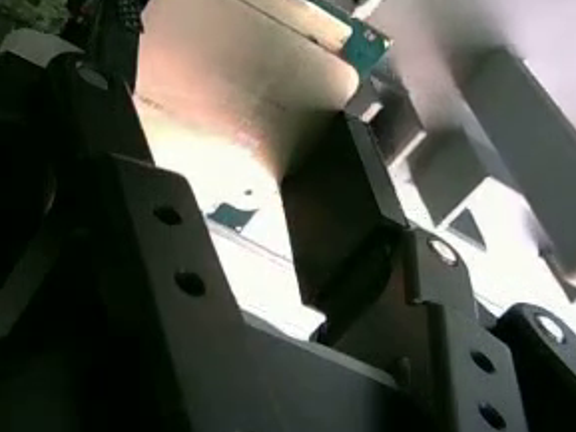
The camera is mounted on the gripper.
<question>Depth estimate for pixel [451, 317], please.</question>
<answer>10.8 cm.</answer>
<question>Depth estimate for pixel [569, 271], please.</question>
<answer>28.6 cm.</answer>
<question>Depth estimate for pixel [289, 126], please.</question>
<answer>15.7 cm.</answer>
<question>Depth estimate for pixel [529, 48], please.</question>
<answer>38.6 cm.</answer>
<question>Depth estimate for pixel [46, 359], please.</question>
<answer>7.4 cm.</answer>
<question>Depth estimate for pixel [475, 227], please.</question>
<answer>41.8 cm.</answer>
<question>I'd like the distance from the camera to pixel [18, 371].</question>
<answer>7.2 cm.</answer>
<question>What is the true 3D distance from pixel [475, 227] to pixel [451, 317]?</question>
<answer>31.8 cm.</answer>
